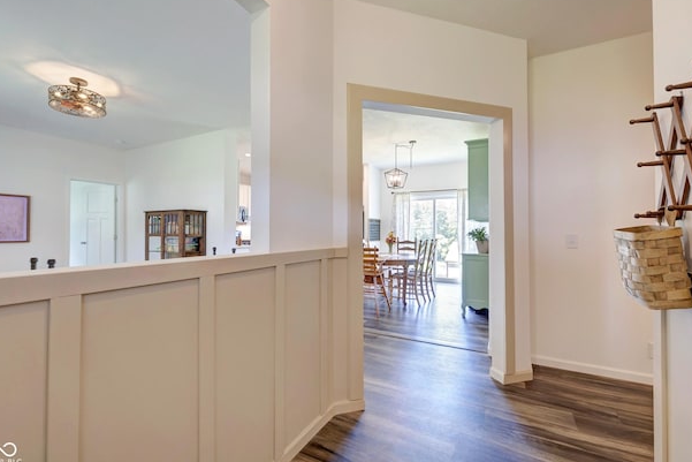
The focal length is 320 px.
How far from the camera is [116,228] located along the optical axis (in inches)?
217

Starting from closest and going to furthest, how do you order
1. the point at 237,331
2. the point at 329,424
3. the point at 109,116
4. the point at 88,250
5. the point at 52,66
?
the point at 237,331, the point at 329,424, the point at 52,66, the point at 109,116, the point at 88,250

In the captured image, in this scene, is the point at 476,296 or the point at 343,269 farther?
the point at 476,296

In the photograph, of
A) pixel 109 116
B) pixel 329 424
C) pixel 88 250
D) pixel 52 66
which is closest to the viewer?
pixel 329 424

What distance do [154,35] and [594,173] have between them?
11.9ft

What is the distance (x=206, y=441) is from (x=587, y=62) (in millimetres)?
3693

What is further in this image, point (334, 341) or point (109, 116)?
point (109, 116)

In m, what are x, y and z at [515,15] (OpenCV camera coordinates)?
(1.21, -1.55, 2.29)

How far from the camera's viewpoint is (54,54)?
255 cm

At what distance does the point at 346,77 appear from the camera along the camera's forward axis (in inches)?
81.6

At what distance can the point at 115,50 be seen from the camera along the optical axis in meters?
2.49

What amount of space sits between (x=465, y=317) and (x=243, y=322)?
12.1 feet

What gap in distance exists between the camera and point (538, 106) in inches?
112

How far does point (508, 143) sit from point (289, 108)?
5.81 ft

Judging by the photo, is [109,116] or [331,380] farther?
[109,116]

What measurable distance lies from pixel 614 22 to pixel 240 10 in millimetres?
2723

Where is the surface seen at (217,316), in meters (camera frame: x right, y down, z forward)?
(-0.49, 0.32, 1.17)

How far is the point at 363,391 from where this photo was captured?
7.13 ft

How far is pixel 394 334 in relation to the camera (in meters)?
3.60

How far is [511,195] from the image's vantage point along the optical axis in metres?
2.49

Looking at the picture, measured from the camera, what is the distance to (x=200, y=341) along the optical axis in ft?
3.62

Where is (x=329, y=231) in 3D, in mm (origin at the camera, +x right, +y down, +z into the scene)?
(-107, 0, 2021)

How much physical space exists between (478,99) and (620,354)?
2.31m
